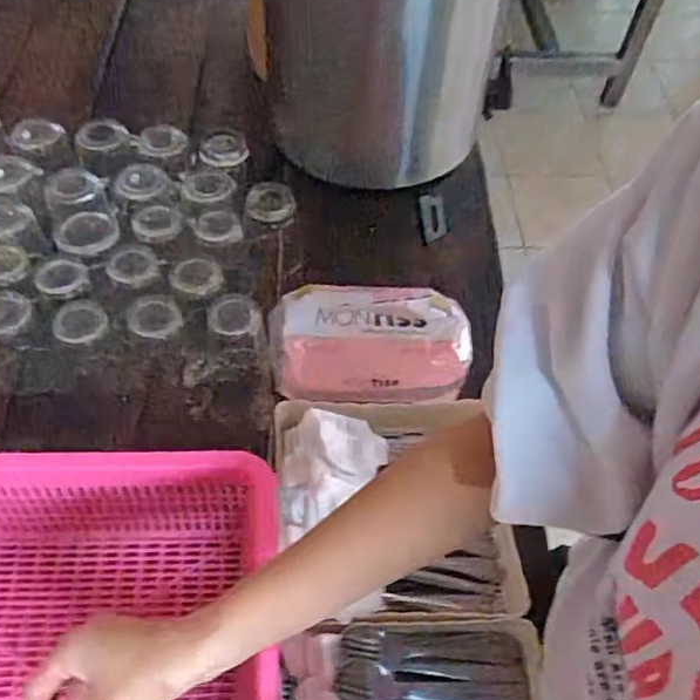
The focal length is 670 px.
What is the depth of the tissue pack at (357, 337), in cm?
68.1
